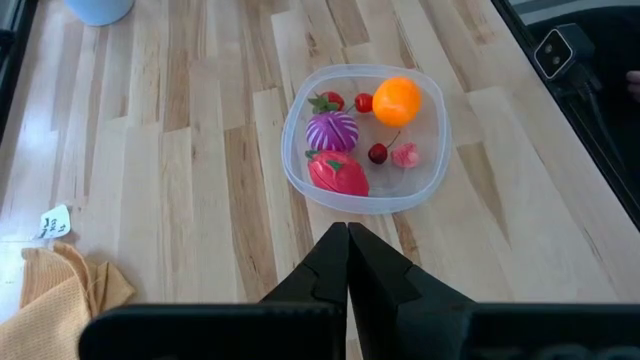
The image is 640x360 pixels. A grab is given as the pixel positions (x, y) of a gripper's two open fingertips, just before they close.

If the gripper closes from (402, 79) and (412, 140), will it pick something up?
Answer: Yes

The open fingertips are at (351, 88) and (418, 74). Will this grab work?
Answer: No

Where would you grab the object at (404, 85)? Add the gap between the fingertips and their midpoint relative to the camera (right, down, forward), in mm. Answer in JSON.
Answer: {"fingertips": [[363, 105], [428, 112]], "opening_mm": 75, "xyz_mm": [86, -87, 383]}

